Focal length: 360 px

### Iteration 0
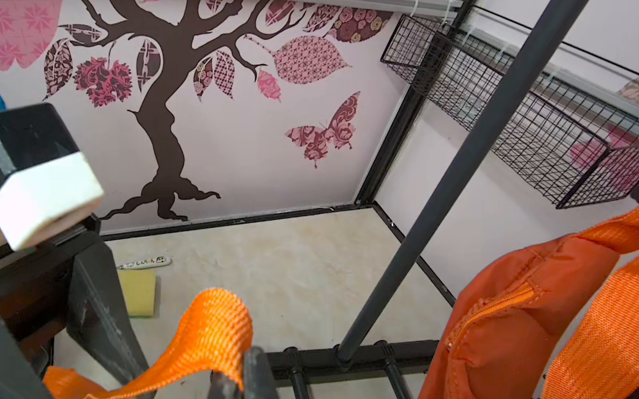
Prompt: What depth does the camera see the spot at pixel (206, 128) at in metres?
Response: Maybe 0.645 meters.


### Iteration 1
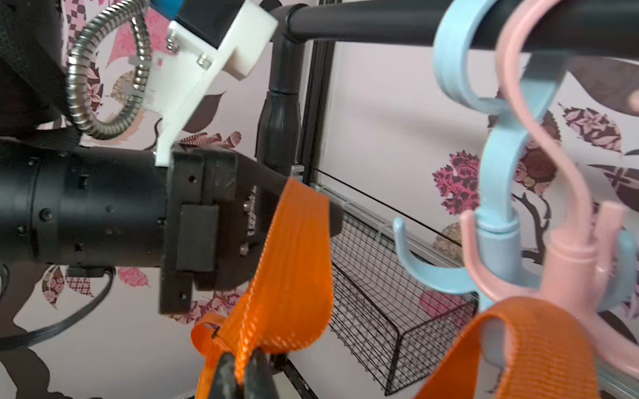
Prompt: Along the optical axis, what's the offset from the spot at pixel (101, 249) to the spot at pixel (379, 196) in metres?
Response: About 0.502 meters further away.

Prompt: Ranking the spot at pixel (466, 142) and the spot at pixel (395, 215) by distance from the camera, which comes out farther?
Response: My answer is the spot at pixel (395, 215).

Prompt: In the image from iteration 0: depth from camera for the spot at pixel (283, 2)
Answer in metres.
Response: It's 0.561 meters away.

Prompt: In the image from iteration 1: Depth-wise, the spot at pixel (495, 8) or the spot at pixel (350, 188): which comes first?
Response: The closer one is the spot at pixel (495, 8).

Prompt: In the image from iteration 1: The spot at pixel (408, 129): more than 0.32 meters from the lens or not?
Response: Yes

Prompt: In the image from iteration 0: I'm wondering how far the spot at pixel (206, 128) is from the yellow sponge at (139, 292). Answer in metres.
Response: I'd say 0.293 meters.

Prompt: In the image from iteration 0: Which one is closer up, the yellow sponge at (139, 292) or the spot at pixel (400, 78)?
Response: The yellow sponge at (139, 292).

